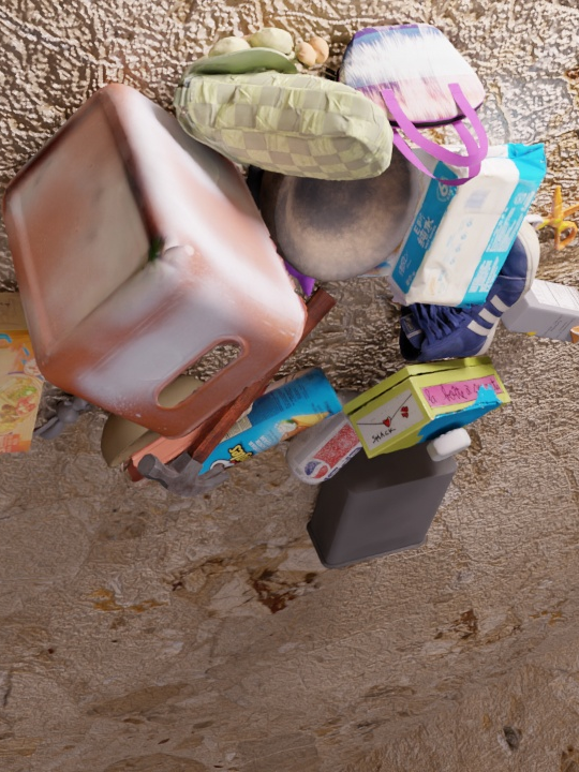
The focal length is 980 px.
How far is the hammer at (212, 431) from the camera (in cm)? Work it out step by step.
Opposite edges: (133, 481), (335, 299)
Actual span parallel to the image plane ≈ 32.3 cm
Span in pixels = √((335 − 133)² + (481 − 299)²) = 272 px
Depth = focal length × actual span ÷ span in pixels = 980 × 32.3 ÷ 272 = 116.4 cm
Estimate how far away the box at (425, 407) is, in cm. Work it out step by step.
Opposite edges: (353, 428), (497, 371)
Actual span parallel to the image plane ≈ 20.8 cm
Span in pixels = √((497 − 353)² + (428 − 371)²) = 155 px
Depth = focal length × actual span ÷ span in pixels = 980 × 20.8 ÷ 155 = 131.5 cm
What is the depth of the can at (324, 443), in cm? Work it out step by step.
Opposite edges: (290, 469), (355, 431)
Actual span parallel to the image plane ≈ 10.5 cm
Span in pixels = √((355 − 290)² + (469 − 431)²) = 75 px
Depth = focal length × actual span ÷ span in pixels = 980 × 10.5 ÷ 75 = 137.2 cm
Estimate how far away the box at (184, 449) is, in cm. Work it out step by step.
Opposite edges: (124, 465), (247, 408)
Actual span parallel to the image plane ≈ 16.6 cm
Span in pixels = √((247 − 124)² + (465 − 408)²) = 136 px
Depth = focal length × actual span ÷ span in pixels = 980 × 16.6 ÷ 136 = 119.6 cm
